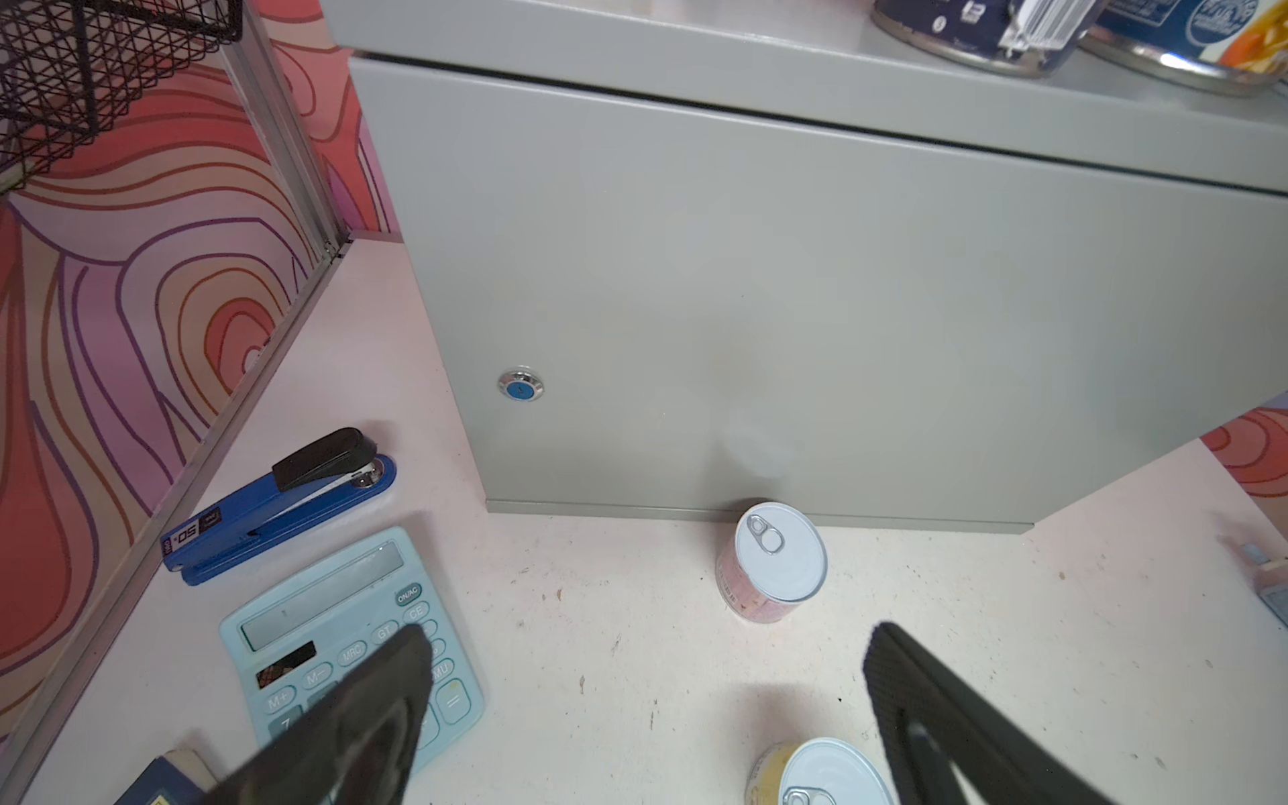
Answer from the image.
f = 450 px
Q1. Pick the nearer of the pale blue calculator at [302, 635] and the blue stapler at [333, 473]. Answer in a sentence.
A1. Of the pale blue calculator at [302, 635] and the blue stapler at [333, 473], nearest the camera position is the pale blue calculator.

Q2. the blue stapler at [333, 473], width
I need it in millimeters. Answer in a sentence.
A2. A grasp on the blue stapler at [333, 473] requires a jaw opening of about 54 millimeters.

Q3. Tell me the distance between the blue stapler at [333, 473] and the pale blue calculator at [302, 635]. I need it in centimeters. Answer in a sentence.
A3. A string stretched from the blue stapler at [333, 473] to the pale blue calculator at [302, 635] would measure 10.8 centimeters.

